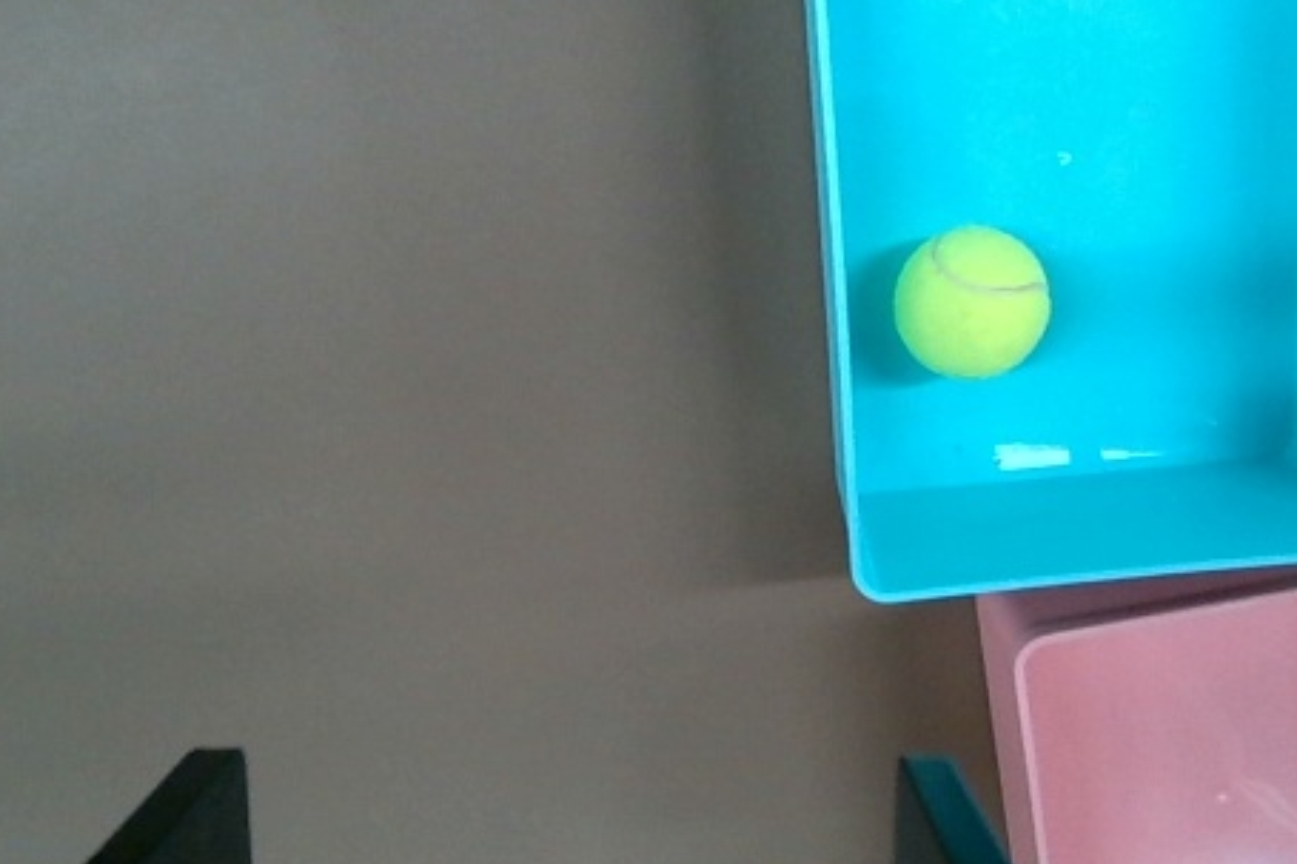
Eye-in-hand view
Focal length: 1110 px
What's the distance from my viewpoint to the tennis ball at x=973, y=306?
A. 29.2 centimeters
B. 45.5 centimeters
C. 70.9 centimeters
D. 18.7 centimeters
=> B
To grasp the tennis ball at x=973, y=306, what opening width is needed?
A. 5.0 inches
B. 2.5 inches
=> B
